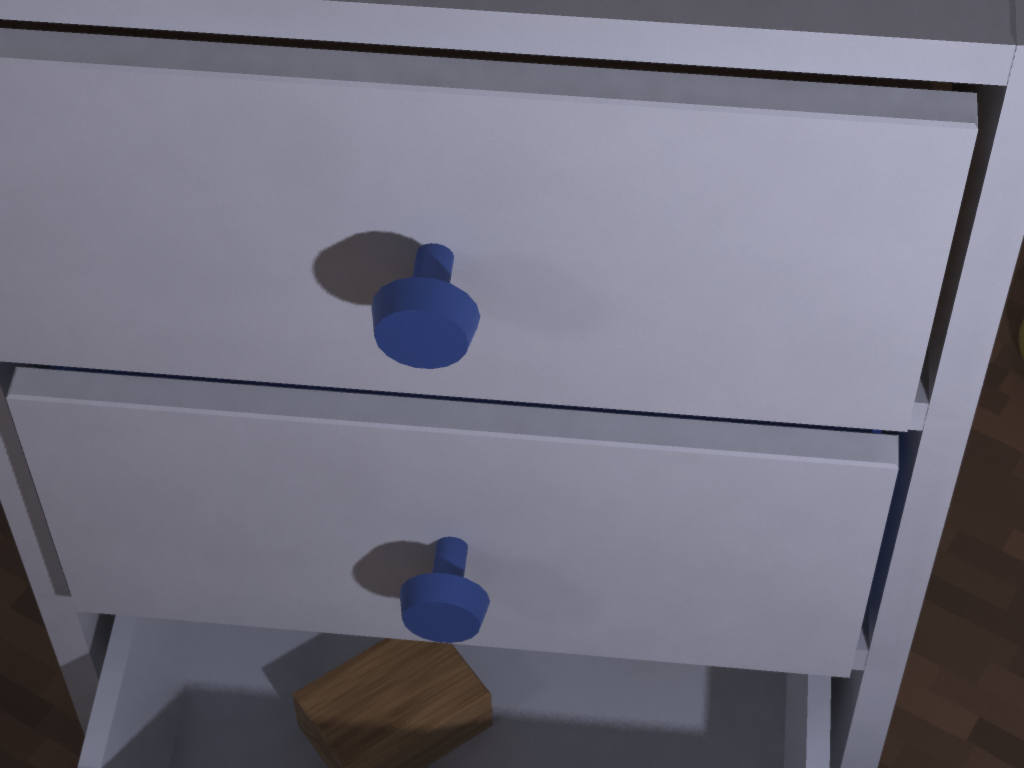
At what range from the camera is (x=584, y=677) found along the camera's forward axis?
0.862m

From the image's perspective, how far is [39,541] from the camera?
0.712 m

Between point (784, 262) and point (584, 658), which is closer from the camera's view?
point (784, 262)

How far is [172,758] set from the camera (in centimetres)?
84.2

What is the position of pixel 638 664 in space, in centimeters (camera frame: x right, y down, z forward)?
(5.1, 11.4, 86.6)

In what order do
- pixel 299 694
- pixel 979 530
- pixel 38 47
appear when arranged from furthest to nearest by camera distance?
pixel 979 530 > pixel 299 694 > pixel 38 47

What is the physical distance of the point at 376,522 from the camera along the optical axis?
660mm

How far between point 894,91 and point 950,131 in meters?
0.017

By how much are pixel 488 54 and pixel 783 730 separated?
1.030 feet

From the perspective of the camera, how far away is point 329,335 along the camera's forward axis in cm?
58.7

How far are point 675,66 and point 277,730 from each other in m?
0.326

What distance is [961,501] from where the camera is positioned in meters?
0.931

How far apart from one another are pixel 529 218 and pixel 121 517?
202 millimetres

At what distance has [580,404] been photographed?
23.64 inches

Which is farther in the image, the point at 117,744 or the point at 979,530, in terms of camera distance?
the point at 979,530

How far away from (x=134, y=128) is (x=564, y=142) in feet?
0.351

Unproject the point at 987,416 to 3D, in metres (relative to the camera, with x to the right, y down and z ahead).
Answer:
(0.213, 0.015, 0.959)

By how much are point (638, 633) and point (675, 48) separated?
250 mm

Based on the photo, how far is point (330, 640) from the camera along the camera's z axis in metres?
0.874

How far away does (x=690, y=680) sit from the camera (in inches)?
33.90

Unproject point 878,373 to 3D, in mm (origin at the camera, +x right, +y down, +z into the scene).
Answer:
(99, -3, 575)

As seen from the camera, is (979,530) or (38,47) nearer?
(38,47)

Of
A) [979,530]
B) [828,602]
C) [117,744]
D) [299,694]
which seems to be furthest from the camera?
[979,530]
